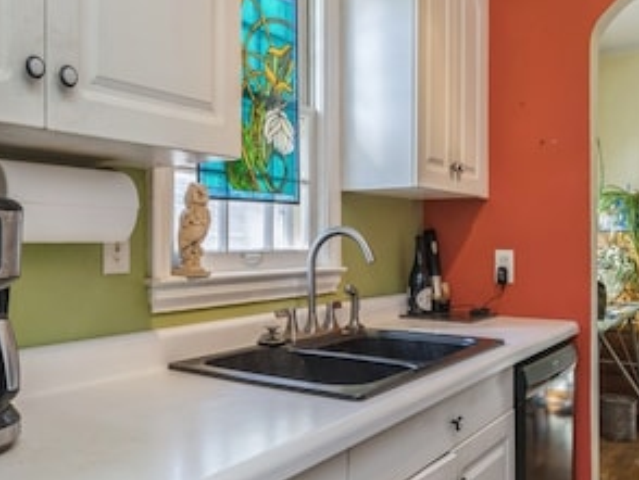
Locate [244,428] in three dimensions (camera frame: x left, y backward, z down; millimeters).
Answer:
(117, -988, 291)

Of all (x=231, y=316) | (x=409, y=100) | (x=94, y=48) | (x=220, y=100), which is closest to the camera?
(x=94, y=48)

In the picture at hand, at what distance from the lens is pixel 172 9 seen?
1167 mm

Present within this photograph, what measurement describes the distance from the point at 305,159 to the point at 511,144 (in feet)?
2.88

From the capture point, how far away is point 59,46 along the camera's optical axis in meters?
0.98

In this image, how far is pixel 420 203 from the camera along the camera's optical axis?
273 centimetres

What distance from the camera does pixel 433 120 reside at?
2.14 meters

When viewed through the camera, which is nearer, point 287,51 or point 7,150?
point 7,150

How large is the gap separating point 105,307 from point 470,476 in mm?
932

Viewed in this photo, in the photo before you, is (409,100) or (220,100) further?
(409,100)

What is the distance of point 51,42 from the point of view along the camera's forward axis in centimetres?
96

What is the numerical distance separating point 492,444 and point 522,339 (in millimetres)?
365

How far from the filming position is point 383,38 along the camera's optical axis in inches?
82.6

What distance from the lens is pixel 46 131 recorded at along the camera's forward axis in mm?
975

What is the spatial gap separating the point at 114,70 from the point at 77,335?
0.58 m

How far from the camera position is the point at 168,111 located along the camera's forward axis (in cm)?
117

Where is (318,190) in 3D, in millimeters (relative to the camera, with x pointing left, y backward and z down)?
(7, -2122, -164)

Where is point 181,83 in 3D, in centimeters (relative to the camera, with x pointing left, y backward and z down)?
(26, -119, -29)

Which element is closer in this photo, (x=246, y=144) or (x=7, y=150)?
(x=7, y=150)

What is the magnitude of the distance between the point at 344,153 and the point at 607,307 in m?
2.53

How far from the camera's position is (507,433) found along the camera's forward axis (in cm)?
177

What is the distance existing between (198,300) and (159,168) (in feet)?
1.16

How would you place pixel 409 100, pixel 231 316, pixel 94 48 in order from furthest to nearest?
pixel 409 100 > pixel 231 316 > pixel 94 48
